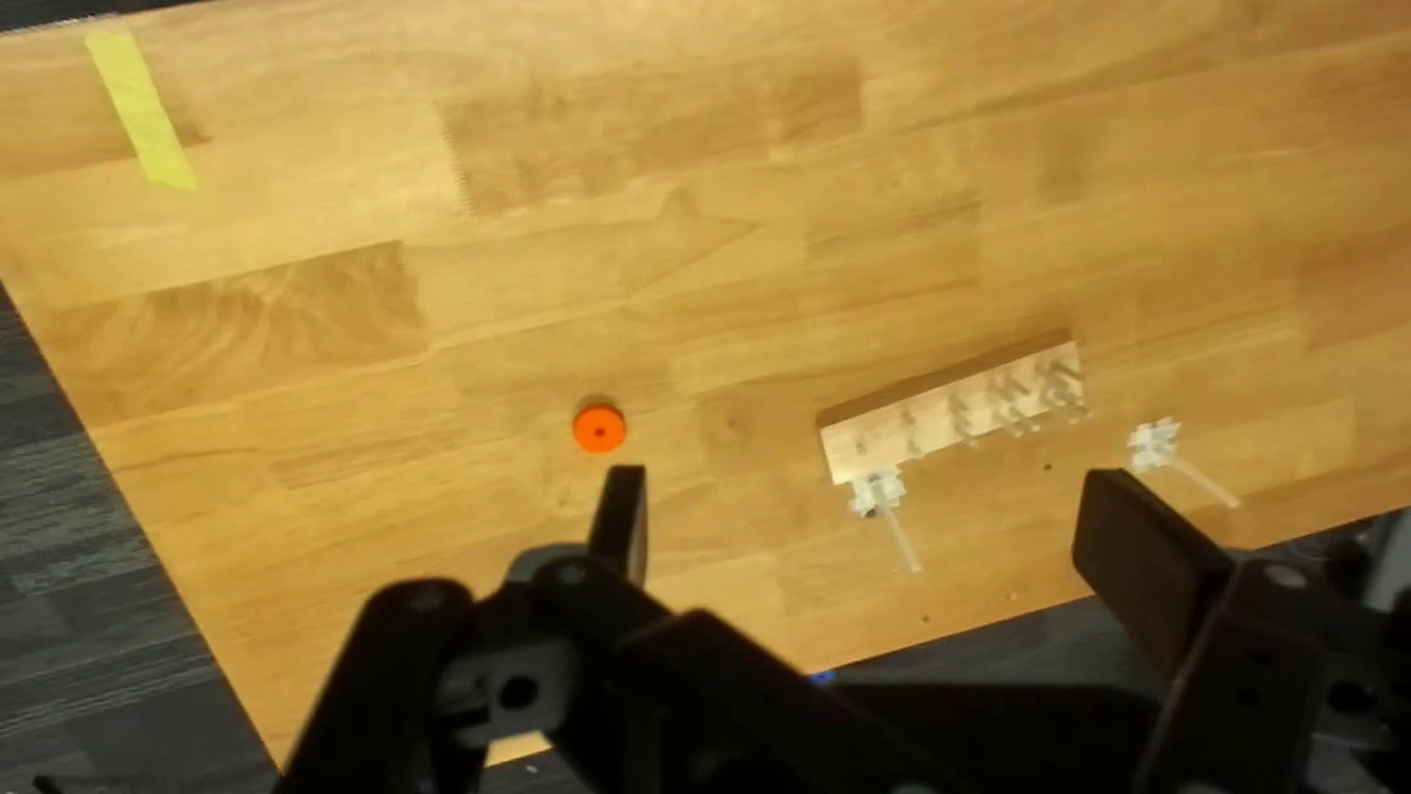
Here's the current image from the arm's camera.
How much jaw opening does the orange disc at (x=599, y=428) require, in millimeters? 42
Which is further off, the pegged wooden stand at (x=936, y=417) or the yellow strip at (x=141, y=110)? pegged wooden stand
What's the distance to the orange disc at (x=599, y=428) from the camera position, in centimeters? 58.3
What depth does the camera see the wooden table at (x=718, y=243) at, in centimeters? 55.9
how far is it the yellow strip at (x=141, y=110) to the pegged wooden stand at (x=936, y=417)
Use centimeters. 56.1
